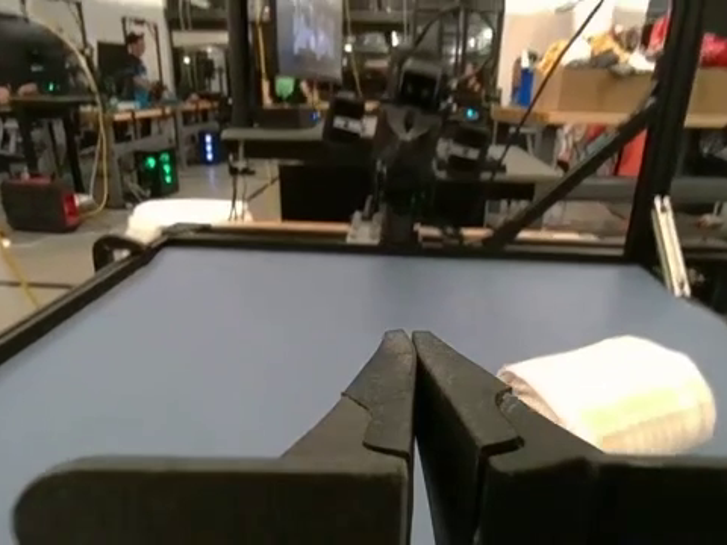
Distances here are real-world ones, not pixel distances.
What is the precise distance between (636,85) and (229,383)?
79.07 inches

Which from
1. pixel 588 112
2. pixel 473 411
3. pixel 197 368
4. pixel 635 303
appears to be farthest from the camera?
pixel 588 112

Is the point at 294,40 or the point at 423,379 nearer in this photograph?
the point at 423,379

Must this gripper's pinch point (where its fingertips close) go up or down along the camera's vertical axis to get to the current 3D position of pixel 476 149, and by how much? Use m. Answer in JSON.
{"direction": "up", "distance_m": 0.164}

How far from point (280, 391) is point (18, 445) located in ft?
0.633

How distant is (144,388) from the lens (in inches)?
16.61

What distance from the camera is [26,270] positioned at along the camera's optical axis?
3174 mm

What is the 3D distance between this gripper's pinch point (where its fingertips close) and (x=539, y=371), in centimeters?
23.6

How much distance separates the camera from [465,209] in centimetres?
109.7

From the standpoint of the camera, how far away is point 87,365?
0.456 m

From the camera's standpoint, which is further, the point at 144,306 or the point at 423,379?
the point at 144,306

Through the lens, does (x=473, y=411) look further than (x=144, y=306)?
No

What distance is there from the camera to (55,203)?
3786 mm

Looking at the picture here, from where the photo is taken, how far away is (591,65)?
1845 millimetres

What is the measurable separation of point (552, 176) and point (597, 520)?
1139 mm

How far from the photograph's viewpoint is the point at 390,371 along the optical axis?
0.273ft

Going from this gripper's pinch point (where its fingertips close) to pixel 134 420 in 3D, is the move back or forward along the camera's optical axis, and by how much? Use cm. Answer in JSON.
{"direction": "forward", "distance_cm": 27.0}

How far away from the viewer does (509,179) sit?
1.087 metres

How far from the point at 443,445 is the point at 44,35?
4988 millimetres

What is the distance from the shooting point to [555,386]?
1.000 ft

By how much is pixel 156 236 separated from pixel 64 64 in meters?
4.224

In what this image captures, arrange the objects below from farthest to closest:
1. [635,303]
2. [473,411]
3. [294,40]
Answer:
[294,40], [635,303], [473,411]

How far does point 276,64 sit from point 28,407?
959 mm

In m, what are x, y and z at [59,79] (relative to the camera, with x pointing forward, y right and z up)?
(4.014, -2.494, 1.586)

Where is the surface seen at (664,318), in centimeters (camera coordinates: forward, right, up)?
(55.9, 34.6, -5.3)

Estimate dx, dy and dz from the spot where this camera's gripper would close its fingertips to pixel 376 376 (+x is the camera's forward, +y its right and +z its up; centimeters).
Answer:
(-2.8, -0.8, 0.3)

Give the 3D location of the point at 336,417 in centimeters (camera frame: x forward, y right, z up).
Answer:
(6.8, -0.4, -2.0)
